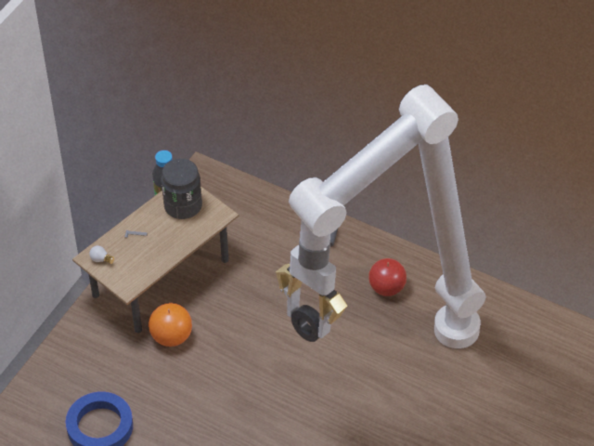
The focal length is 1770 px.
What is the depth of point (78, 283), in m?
4.049
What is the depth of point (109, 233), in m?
3.176
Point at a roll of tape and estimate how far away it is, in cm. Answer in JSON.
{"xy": [303, 320], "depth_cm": 288.3}
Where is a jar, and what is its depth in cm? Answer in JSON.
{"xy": [181, 189], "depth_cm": 312.8}
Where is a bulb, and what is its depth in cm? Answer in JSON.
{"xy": [100, 255], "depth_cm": 311.5}
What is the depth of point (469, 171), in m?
4.253
